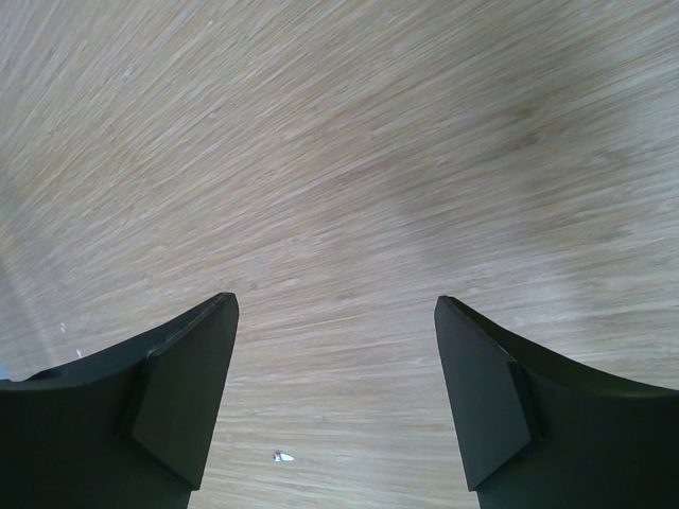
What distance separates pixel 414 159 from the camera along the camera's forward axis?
220 mm

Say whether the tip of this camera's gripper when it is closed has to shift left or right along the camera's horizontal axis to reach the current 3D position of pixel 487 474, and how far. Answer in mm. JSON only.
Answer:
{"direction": "right", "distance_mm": 37}

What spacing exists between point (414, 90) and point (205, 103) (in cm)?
15.6

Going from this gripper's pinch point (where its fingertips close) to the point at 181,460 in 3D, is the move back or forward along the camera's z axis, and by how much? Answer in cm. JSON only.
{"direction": "back", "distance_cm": 4.9}

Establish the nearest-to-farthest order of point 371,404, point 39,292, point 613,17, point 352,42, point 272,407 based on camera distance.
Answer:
point 613,17, point 352,42, point 371,404, point 272,407, point 39,292

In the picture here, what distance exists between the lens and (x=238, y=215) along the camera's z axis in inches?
11.93

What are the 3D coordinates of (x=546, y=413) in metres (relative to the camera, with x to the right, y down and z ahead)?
(0.035, 0.027, 0.070)

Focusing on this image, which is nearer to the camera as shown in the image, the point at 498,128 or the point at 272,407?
the point at 498,128

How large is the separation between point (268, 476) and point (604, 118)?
0.378m

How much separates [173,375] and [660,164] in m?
0.192

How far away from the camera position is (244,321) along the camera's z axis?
0.334m

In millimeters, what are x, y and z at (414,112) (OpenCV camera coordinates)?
(38, -72, 213)

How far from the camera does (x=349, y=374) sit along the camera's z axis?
28.9 cm

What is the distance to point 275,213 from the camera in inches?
11.16

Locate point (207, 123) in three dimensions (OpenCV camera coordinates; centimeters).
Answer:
(-9.5, -9.3, 29.4)

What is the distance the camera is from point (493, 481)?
9.3 centimetres

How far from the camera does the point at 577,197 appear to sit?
18.4 cm

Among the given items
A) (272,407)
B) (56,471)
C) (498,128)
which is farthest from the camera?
(272,407)

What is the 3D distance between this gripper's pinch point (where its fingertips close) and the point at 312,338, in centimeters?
15.6

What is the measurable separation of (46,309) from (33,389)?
2.016ft

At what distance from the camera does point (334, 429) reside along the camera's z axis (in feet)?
1.029

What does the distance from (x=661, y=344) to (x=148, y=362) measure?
0.208m

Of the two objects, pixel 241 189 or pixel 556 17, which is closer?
pixel 556 17

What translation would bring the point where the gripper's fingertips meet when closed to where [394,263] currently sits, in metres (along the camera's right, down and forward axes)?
(0.034, -0.012, 0.095)

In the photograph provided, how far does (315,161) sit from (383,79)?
64 millimetres

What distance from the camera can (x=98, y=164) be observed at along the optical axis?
385mm

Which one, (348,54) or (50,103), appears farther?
(50,103)
